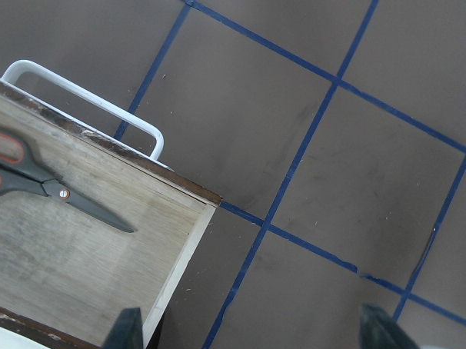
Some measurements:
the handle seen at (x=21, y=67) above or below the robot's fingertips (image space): Above.
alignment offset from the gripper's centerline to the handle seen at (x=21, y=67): 208 millimeters to the left and 152 millimeters up.
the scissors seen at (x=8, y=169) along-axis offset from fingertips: 211 millimeters.
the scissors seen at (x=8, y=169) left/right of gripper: Left.
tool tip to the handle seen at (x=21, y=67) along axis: 199 millimeters.
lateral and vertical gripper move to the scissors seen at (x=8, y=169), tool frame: 233 millimeters to the left and 53 millimeters up.
